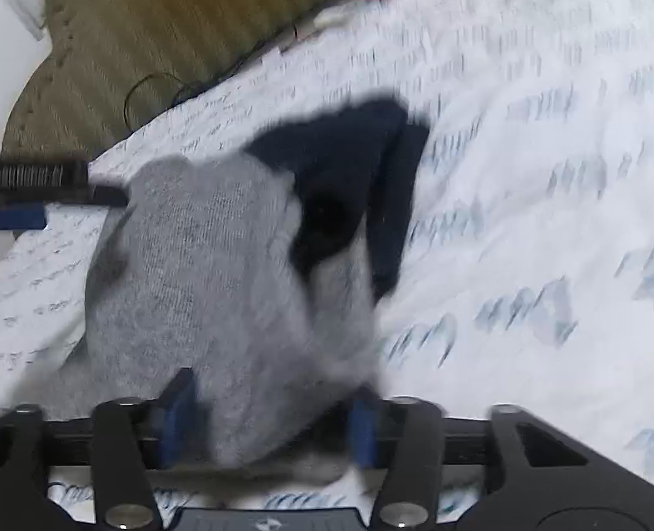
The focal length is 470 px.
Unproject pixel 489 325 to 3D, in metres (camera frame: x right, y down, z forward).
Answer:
(0.061, 0.022, 0.165)

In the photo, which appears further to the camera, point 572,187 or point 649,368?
point 572,187

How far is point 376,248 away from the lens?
0.209 meters

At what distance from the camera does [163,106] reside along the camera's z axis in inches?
43.52

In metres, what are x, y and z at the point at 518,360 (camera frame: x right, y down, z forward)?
(0.066, 0.032, 0.149)

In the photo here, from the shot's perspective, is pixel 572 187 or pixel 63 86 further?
pixel 63 86

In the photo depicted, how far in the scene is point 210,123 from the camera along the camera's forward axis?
0.625 meters

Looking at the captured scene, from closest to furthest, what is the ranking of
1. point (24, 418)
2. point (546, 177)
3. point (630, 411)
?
point (24, 418) < point (630, 411) < point (546, 177)

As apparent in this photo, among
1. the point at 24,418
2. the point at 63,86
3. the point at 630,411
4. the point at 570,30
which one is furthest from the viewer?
the point at 63,86

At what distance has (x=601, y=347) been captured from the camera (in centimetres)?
13.3

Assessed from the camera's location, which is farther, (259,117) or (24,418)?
(259,117)

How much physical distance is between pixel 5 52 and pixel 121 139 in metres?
0.408

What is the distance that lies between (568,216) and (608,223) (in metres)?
0.019

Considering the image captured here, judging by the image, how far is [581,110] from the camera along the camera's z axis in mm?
218

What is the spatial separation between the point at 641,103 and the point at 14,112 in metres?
1.196

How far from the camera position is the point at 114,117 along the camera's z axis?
1.041 metres

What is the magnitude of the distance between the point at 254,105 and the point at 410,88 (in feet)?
0.891

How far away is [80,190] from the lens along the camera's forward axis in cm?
20.0

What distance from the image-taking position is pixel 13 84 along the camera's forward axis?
915 mm

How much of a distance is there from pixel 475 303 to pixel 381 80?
0.303 m

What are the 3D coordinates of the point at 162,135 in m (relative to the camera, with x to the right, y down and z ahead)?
(-0.274, -0.222, 0.739)

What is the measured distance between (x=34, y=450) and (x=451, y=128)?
274 millimetres

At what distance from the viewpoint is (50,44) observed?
37.32 inches
